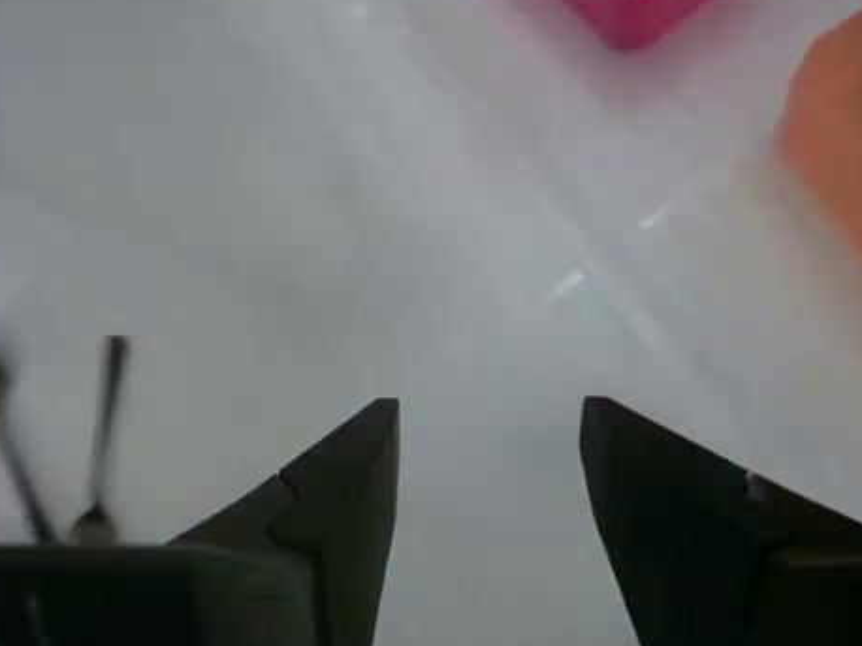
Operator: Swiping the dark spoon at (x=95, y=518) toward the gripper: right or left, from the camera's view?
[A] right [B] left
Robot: A
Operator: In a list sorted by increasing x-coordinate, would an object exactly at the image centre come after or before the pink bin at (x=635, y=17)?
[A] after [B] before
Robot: B
